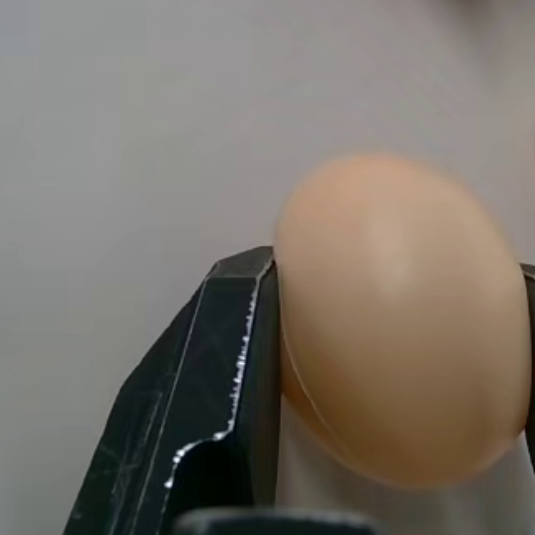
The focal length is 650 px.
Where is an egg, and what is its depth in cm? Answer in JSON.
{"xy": [406, 325], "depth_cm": 8.0}
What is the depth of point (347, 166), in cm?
9.9
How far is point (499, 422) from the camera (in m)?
0.083
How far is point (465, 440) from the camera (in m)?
0.082
